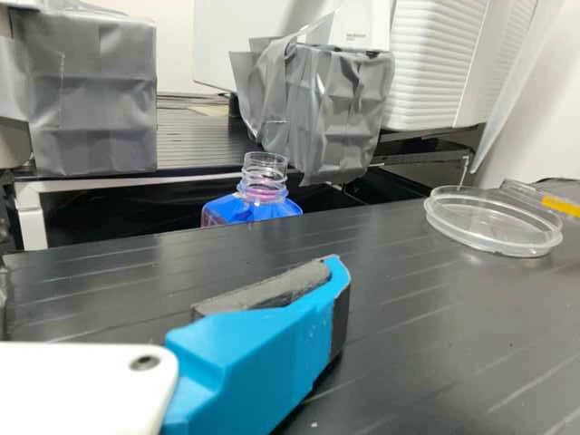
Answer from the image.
Prompt: Looking at this photo, what's the depth of the spot at <331, 108>, in cm? Leave out the unit.
Response: 38.5

Prompt: How much distance separates the camera from the open-necked bottle, in cm? Leave out the unit. Write skip for anything that's not in the picture.
Response: 30.1

Prompt: Can you tell how far the spot at <425, 24> is from the camera, in cm? Leave out the unit.
Response: 40.7

